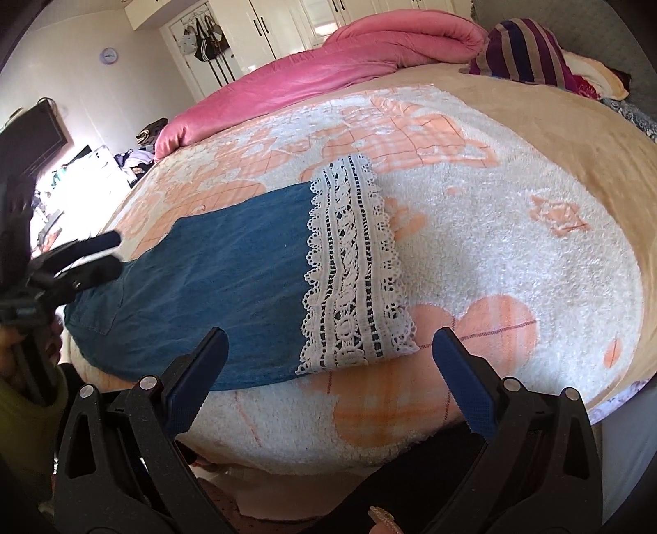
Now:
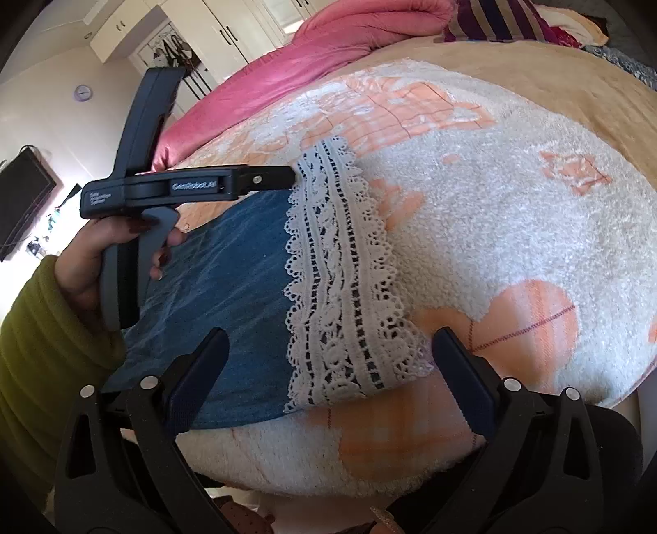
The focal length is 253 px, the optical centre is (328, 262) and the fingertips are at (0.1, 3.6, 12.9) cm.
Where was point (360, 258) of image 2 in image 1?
[373, 259]
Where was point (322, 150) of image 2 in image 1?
[347, 164]
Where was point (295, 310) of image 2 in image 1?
[312, 292]
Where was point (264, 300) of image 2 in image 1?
[284, 282]
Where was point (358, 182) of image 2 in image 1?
[376, 198]
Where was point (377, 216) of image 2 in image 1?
[388, 228]
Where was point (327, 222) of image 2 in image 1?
[346, 226]
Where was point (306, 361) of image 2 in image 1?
[320, 332]
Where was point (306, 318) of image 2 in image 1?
[322, 300]
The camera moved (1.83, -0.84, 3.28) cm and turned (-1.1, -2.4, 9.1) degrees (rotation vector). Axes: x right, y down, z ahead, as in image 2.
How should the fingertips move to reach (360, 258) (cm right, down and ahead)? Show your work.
In image 1: (373, 259)
Lens distortion: small
With the camera's turn undone = (373, 259) rotated by (1.1, 2.4, -9.1) degrees = (383, 246)
Shift in x = 383 - 360 = 23 px
Pixels from centre = 383 - 328 = 55 px
Depth = (focal length * move right - pixels from centre * move ahead) / shift = (253 * 1.83 - 55 * 3.28) / 23 = (462.99 - 180.4) / 23 = 282.59 / 23 = 12.3 cm
Right of the camera = (x - centre x) * depth / focal length = (360 - 328) * 12.3 / 253 = 1.6 cm
Down from the camera = (y - centre y) * depth / focal length = (258 - 262) * 12.3 / 253 = -0.2 cm
Offset = (right, down, depth) - fingertips = (1.6, -0.2, 12.3) - (0.1, 3.6, 12.9) = (1.5, -3.8, -0.6) cm
If I closed now, would that point be between the fingertips? no
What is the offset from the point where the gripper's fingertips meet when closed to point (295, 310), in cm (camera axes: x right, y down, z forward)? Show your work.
In image 1: (312, 292)
Lens distortion: small
With the camera's turn undone = (312, 292) rotated by (1.1, 2.4, -9.1) degrees = (327, 288)
Shift in x = 327 - 295 = 32 px
Pixels from centre = 327 - 328 = -1 px
Depth = (focal length * move right - pixels from centre * move ahead) / shift = (253 * 1.83 - (-1) * 3.28) / 32 = (462.99 - (-3.28)) / 32 = 466.27 / 32 = 14.6 cm
Right of the camera = (x - centre x) * depth / focal length = (295 - 328) * 14.6 / 253 = -1.9 cm
Down from the camera = (y - centre y) * depth / focal length = (310 - 262) * 14.6 / 253 = 2.8 cm
Offset = (right, down, depth) - fingertips = (-1.9, 2.8, 14.6) - (0.1, 3.6, 12.9) = (-2.0, -0.8, 1.7) cm
If I closed now, would that point be between the fingertips? no
